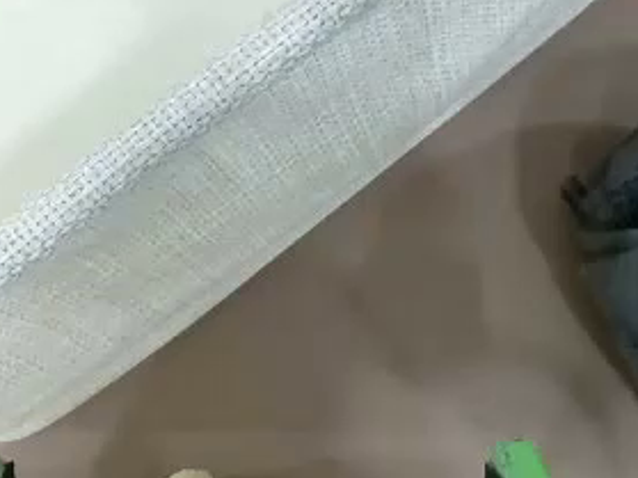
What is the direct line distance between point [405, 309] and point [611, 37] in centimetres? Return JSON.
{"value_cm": 10.8}

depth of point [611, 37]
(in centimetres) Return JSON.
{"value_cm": 24.7}

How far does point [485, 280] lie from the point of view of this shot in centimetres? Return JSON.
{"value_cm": 24.0}

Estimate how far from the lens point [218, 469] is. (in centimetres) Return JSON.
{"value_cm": 23.7}

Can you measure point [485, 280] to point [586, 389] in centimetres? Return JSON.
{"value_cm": 4.5}

